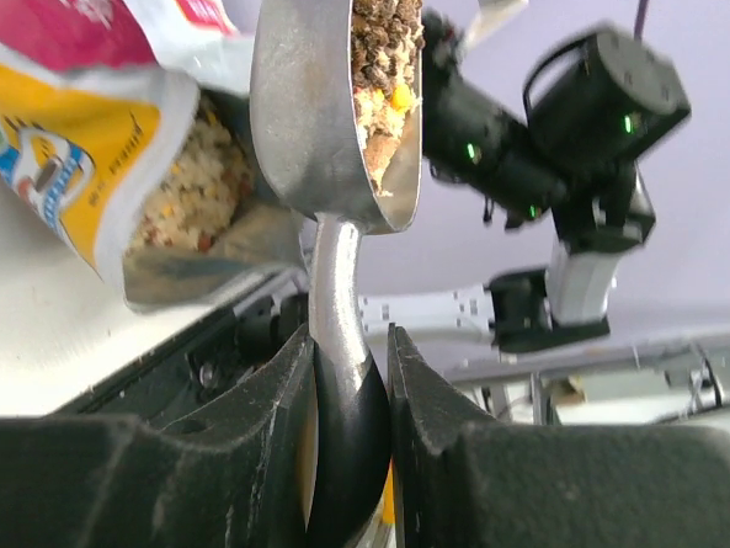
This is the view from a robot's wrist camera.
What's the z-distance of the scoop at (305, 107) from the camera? 125 millimetres
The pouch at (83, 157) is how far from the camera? 303 millimetres
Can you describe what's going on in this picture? A dark gripper is holding a metal scoop filled with a crumbly, multicoloured dry mix. To the left, an open, colourful bag with similar contents lies on a white surface. Dark robot arm parts and a pale wall can be seen in the background.
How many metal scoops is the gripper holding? The gripper is holding one metal scoop.
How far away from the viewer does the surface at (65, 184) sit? 307 millimetres
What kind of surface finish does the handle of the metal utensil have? It has a smooth, shiny finish that reflects the light.
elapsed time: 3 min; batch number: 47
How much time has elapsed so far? 3 minutes
